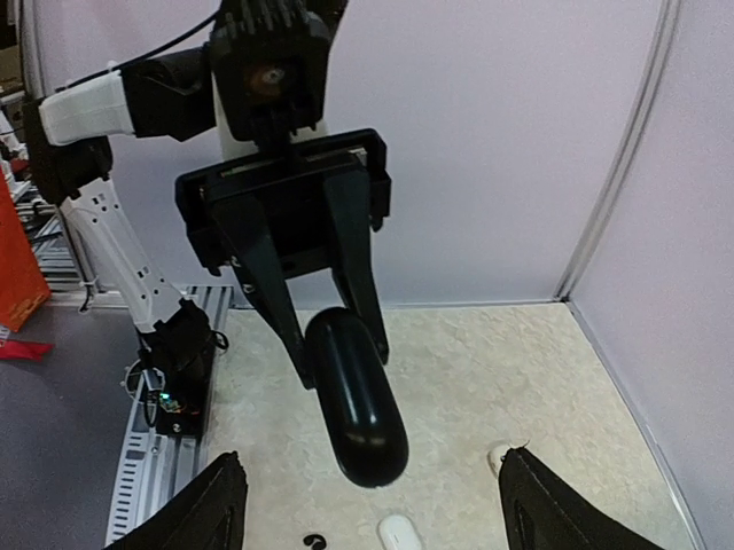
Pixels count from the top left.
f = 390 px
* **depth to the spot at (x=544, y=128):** 58.5 cm.
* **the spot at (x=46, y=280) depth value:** 65.3 cm.
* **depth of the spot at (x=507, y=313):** 75.0 cm.
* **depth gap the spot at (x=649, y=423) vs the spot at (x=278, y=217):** 38.2 cm.
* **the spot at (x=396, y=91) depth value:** 51.6 cm.
